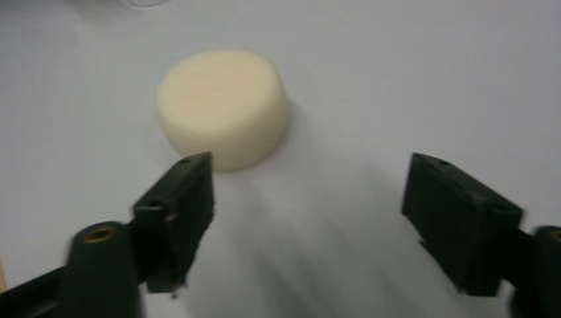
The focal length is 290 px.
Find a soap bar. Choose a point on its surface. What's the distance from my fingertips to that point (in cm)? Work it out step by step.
Where the fingertips would meet: at (302, 175), depth: about 11.2 cm
Soap bar: at (222, 102), depth: about 13.6 cm
Ahead = object depth - fingertip depth = 13.6 - 11.2 = 2.4 cm
Right of the fingertips: about -3.6 cm
Down from the fingertips: about -3.3 cm
Total distance = sqrt(ahead^2 + right^2 + down^2) = sqrt(2.4^2 + (-3.6)^2 + (-3.3)^2) = 5.4 cm
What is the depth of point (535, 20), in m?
0.218
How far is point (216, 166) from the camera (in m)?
0.146
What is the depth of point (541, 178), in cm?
14.5
